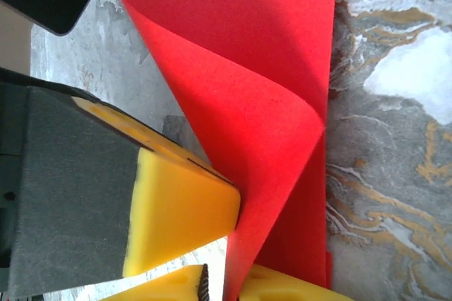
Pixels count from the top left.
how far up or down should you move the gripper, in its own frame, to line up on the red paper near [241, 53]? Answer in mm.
up 64
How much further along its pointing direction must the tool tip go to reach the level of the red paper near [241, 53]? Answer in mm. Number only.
37
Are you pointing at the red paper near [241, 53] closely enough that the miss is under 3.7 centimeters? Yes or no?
No.
